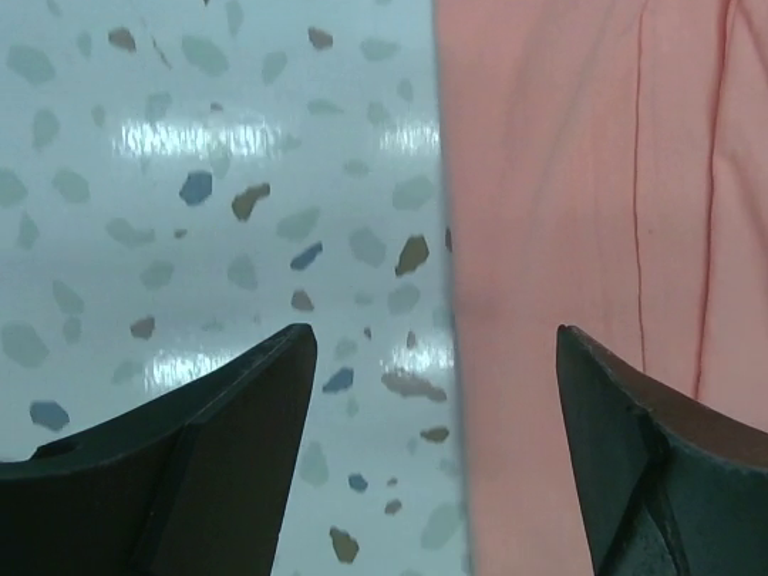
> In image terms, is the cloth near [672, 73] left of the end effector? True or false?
false
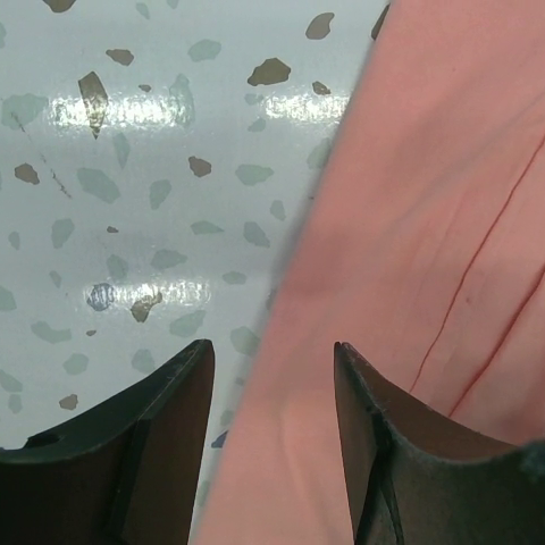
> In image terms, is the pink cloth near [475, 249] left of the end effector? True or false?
false
